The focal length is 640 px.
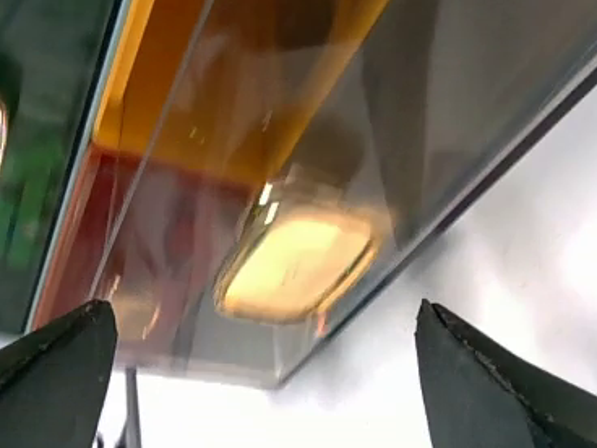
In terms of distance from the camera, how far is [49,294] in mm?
305

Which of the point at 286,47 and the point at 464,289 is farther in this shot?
the point at 464,289

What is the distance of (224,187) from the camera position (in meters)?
0.254

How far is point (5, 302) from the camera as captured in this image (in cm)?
30.9

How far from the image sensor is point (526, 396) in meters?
0.089

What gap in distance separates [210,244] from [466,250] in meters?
0.111

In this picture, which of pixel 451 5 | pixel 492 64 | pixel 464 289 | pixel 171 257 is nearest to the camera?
pixel 451 5

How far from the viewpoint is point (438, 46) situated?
0.209 meters

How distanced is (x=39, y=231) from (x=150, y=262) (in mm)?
49

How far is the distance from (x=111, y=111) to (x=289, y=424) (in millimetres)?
236

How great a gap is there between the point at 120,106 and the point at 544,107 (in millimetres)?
153

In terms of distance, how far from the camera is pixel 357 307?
0.341 meters

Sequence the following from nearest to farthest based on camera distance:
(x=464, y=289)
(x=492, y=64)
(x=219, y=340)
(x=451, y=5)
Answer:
(x=451, y=5) → (x=492, y=64) → (x=464, y=289) → (x=219, y=340)

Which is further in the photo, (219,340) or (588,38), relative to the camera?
(219,340)

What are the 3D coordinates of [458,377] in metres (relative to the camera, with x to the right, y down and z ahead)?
(0.029, 0.028, 0.114)

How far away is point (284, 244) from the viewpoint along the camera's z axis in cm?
28.2

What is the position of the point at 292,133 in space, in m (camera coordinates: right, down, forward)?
(-0.002, -0.033, 0.235)

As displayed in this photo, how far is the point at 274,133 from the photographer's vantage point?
234 mm

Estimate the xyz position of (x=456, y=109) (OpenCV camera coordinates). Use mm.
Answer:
(57, -42, 233)

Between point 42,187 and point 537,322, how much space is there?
193mm

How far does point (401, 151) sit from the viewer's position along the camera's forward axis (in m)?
0.248

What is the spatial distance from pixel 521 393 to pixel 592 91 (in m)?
0.168

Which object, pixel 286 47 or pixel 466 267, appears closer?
pixel 286 47
